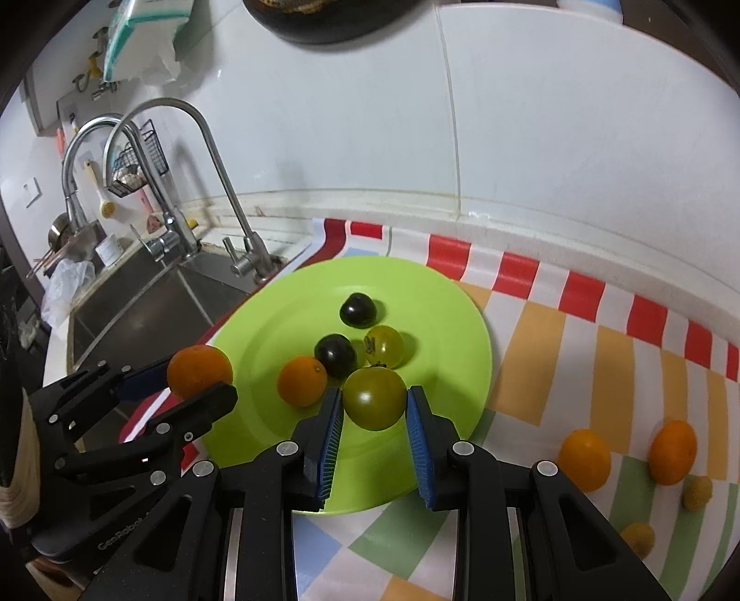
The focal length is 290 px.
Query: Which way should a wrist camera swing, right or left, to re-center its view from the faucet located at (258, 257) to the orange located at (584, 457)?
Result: right
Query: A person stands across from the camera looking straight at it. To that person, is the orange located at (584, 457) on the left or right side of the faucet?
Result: left
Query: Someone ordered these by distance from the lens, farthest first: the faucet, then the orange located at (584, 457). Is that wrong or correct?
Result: correct
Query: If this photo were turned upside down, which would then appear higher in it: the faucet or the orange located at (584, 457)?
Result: the orange
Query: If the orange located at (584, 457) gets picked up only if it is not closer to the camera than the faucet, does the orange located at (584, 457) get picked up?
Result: no
